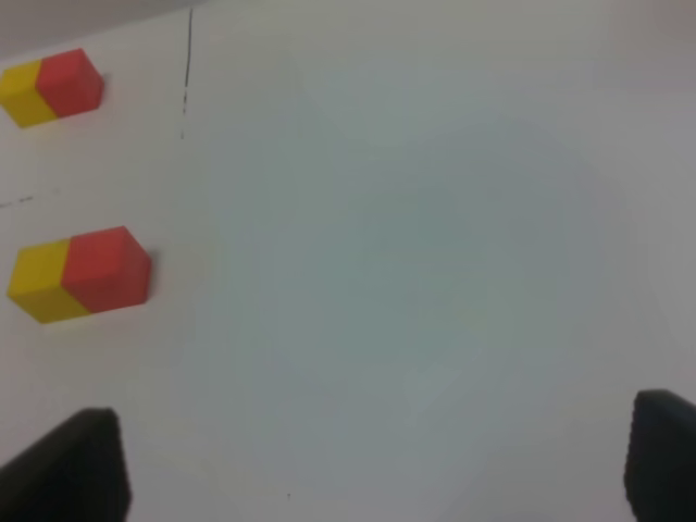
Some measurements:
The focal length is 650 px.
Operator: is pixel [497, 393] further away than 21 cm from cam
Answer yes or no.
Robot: yes
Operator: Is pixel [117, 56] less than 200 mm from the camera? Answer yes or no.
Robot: no
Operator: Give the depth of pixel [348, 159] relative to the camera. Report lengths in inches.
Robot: It's roughly 17.5 in from the lens.
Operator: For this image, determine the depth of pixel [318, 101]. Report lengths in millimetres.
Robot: 488 mm, roughly.
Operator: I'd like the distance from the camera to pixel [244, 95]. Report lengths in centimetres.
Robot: Looks like 50.9 cm.
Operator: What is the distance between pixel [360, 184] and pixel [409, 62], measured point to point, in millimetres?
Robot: Just about 127 mm.
